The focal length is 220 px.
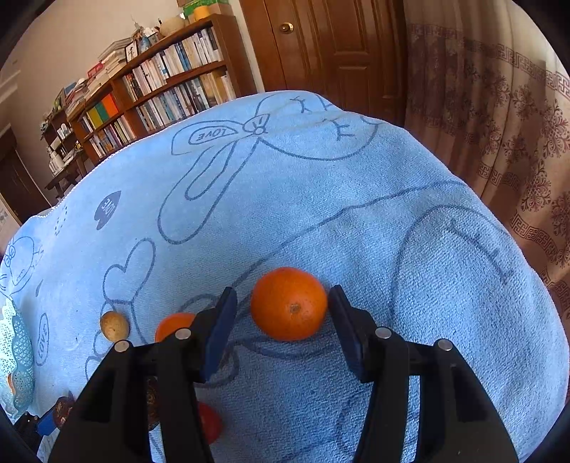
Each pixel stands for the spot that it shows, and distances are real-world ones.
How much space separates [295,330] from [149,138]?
0.42 metres

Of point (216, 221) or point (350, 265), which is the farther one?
point (216, 221)

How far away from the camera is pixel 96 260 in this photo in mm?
185

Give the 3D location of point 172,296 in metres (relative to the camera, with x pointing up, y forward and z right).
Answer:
(-0.046, 0.143, -0.082)

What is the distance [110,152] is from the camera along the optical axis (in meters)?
1.35

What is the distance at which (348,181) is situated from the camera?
0.17 m

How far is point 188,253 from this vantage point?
6.44 inches

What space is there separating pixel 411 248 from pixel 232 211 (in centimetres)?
13.8

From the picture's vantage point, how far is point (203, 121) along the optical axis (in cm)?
31.9

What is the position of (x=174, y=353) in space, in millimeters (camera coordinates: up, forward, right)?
(-42, 62, -39)

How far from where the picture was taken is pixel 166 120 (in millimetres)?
1123

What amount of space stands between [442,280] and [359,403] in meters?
0.08

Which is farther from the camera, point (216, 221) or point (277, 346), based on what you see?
point (216, 221)

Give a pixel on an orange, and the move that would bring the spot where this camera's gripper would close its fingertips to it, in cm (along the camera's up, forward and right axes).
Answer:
[289, 305], offset (0.5, -3.4, 0.2)

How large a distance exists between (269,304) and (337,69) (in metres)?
1.25

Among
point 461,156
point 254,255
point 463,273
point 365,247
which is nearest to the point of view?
point 463,273

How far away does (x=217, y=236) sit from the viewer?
168 millimetres

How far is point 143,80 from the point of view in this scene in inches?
34.84
